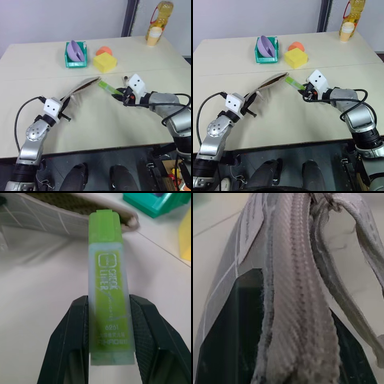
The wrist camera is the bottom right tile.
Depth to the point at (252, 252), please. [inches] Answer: 3.8 inches.
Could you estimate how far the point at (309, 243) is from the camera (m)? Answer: Estimated at 0.071 metres.
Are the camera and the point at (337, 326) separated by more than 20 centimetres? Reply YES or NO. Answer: NO
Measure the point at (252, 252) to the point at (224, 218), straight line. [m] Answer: I'd say 0.230 metres.
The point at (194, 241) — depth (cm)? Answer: The camera is 28.8 centimetres from the point at (194, 241).
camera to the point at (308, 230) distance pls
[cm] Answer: About 7.3 centimetres from the camera.
